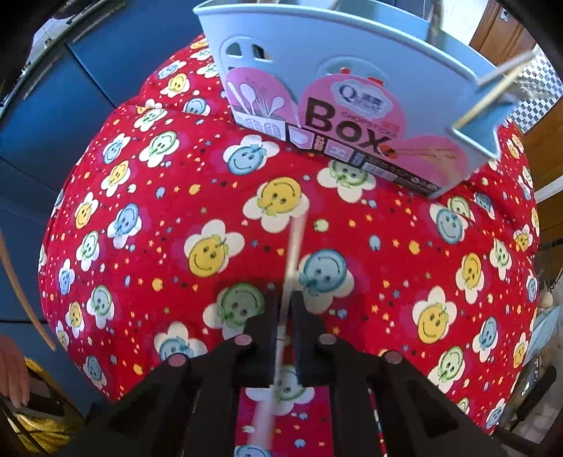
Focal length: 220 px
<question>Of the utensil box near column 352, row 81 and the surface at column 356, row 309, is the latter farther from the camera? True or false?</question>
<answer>True.</answer>
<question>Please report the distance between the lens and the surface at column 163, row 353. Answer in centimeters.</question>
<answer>Its depth is about 12.1 centimeters.</answer>
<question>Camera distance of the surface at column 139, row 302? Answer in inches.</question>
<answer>5.1 inches, roughly.</answer>
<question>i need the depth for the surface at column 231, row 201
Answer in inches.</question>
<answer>Roughly 5.5 inches.</answer>
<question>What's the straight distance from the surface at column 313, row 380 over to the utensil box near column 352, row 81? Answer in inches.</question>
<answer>They're about 5.1 inches apart.</answer>
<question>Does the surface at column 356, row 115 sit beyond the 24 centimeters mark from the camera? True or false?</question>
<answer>False.</answer>
